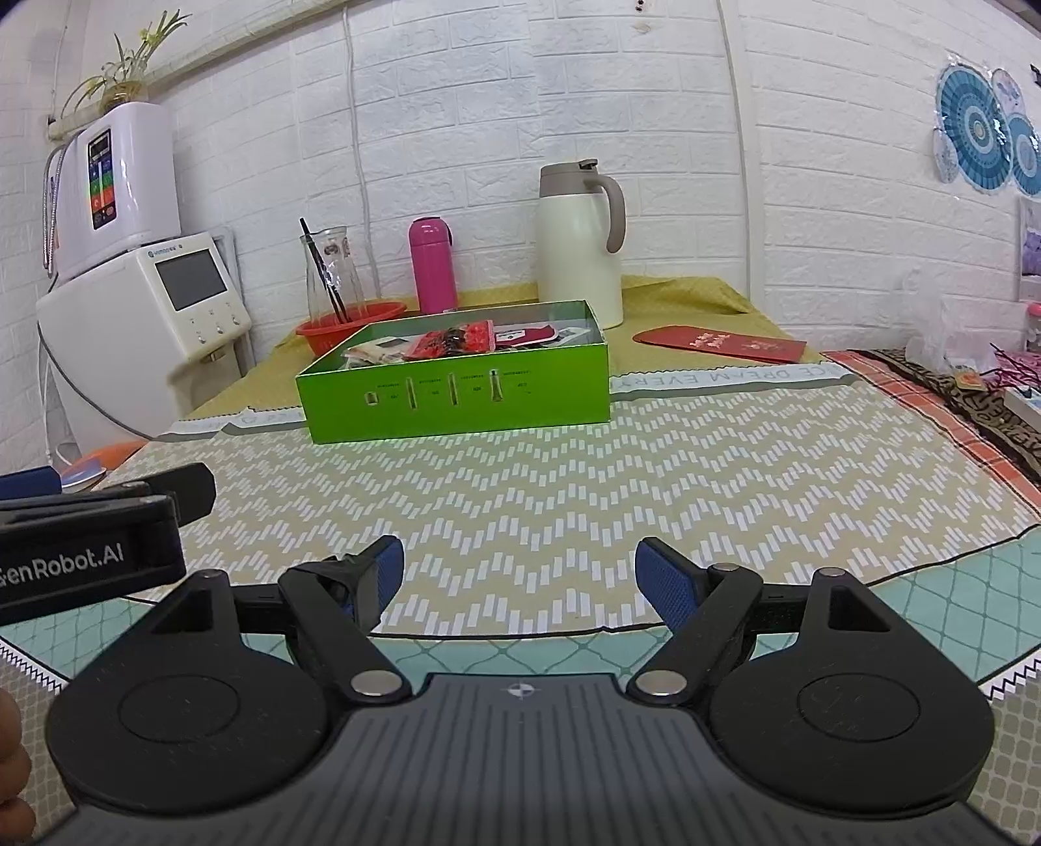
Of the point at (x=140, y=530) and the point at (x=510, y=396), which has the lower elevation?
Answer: the point at (x=510, y=396)
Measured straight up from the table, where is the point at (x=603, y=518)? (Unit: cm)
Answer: 0.0 centimeters
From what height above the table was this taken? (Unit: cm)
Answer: 17.7 centimeters
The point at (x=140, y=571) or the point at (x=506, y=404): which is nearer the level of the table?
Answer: the point at (x=506, y=404)
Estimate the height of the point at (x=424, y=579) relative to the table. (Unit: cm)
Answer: 0.0 centimeters
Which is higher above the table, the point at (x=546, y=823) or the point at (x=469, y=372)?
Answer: the point at (x=546, y=823)
